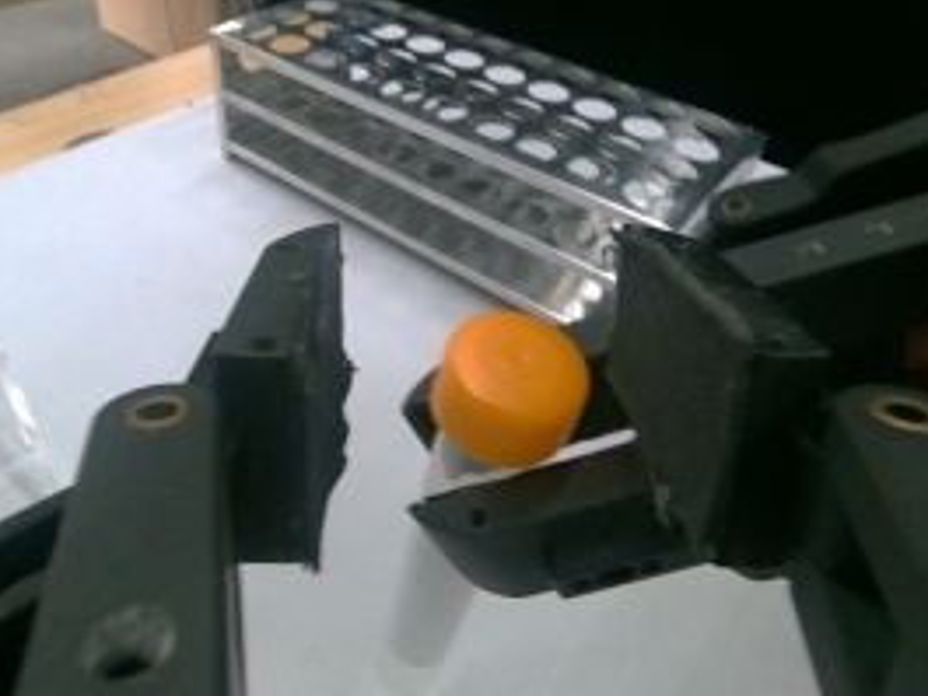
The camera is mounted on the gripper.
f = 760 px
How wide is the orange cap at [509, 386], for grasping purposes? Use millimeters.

23 mm

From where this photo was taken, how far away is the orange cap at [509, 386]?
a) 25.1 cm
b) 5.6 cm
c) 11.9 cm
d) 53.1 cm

c

